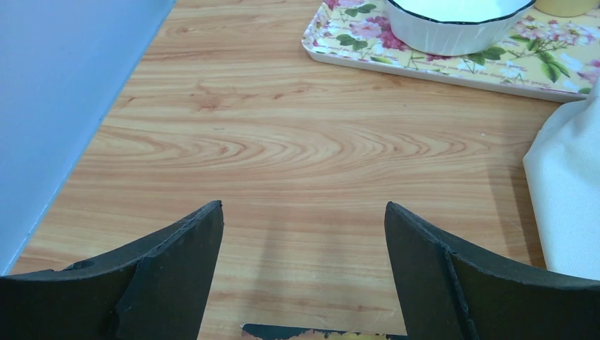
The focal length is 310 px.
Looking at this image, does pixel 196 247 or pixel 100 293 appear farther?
pixel 196 247

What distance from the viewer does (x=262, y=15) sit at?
1.289 feet

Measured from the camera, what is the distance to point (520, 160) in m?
0.237

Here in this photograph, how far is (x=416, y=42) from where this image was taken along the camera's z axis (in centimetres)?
30.0

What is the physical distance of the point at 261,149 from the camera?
272 mm

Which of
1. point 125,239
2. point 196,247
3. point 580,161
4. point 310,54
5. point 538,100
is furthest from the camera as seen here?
point 310,54

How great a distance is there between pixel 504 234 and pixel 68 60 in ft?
1.397

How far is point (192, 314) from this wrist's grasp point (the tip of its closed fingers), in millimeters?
65

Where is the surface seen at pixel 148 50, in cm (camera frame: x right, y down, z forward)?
(-19.4, -15.1, 37.5)

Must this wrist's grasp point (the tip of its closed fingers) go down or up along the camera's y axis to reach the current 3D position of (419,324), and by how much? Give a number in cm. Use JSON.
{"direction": "down", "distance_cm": 3.4}

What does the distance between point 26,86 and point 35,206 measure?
110mm

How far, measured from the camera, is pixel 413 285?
0.358ft

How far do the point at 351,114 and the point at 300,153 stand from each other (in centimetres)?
6.3

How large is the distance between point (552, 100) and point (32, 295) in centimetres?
34.7

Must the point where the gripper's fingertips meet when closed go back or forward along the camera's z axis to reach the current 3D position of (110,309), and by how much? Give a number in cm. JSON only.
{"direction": "back", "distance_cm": 8.6}

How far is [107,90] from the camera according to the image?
1.128ft

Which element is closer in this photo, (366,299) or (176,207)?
(366,299)

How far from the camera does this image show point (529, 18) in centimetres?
32.3

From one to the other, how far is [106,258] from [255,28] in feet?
1.180

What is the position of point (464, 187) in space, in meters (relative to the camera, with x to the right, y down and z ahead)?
(0.120, 0.011, 0.230)

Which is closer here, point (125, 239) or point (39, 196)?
point (125, 239)

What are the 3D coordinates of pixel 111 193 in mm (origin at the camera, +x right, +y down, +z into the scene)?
(-168, 18, 262)

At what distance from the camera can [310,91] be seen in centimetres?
30.6

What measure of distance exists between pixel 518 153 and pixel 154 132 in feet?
1.060

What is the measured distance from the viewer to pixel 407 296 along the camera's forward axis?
0.116 meters

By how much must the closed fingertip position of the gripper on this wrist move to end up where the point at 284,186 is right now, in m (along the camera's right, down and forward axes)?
(-0.015, -0.006, 0.098)

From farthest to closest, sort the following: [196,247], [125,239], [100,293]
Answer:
[125,239]
[196,247]
[100,293]
